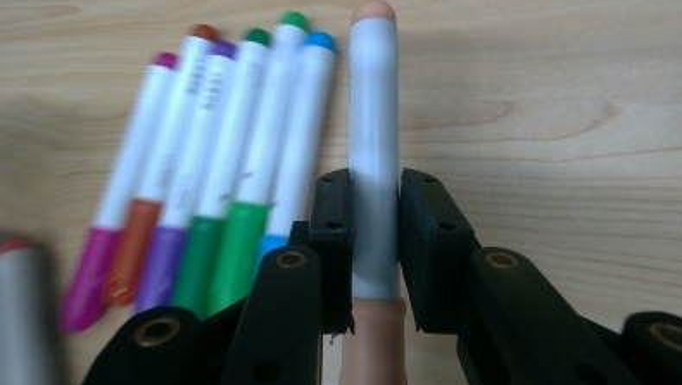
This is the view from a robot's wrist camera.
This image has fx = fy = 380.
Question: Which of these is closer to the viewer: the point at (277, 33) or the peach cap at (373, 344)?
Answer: It's the peach cap at (373, 344).

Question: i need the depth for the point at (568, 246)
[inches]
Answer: 5.1 inches or so.

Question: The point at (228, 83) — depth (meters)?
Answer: Its depth is about 0.167 meters.

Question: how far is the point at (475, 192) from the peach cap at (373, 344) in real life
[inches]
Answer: That's roughly 3.0 inches.

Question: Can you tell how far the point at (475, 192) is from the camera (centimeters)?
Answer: Close to 14.1 centimeters.

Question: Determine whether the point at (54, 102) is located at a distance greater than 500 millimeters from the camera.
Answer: No

